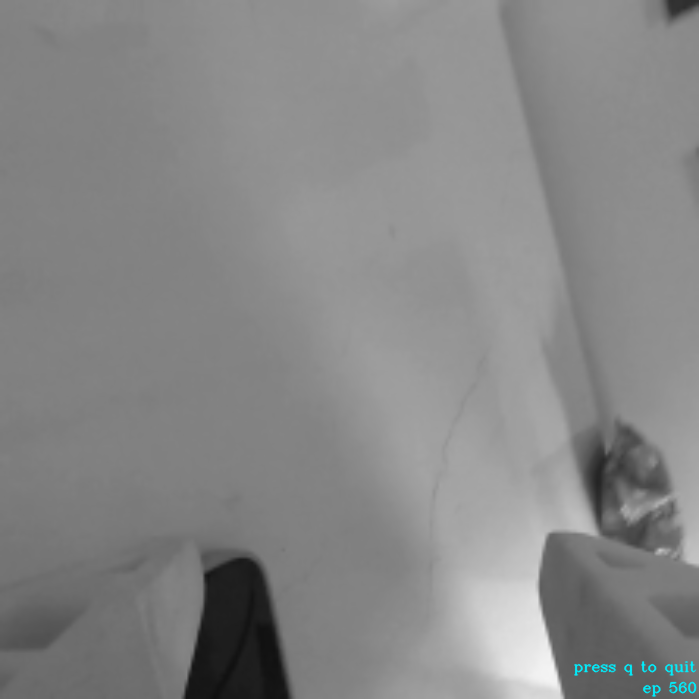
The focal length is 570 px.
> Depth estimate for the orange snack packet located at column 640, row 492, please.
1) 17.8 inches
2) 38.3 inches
1
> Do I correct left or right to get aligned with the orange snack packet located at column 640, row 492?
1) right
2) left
1
